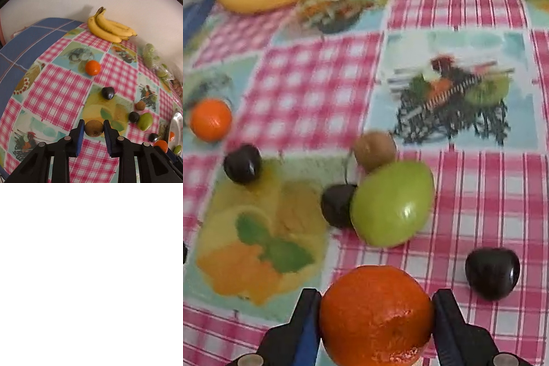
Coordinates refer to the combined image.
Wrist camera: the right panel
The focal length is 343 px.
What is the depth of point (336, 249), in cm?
20.8
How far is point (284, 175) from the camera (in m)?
0.243
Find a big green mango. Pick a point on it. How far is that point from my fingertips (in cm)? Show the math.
Where the fingertips would meet: pixel (376, 305), depth ≈ 12.9 cm
Big green mango: pixel (392, 204), depth ≈ 17.4 cm
Ahead = object depth - fingertip depth = 17.4 - 12.9 = 4.5 cm
Right of the fingertips ≈ 0.9 cm
Down from the fingertips ≈ -4.0 cm
Distance = √(ahead² + right² + down²) = √(4.5² + 0.9² + (-4.0)²) = 6.1 cm
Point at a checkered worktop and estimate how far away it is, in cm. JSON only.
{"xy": [308, 79], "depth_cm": 27.9}
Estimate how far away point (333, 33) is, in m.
0.296
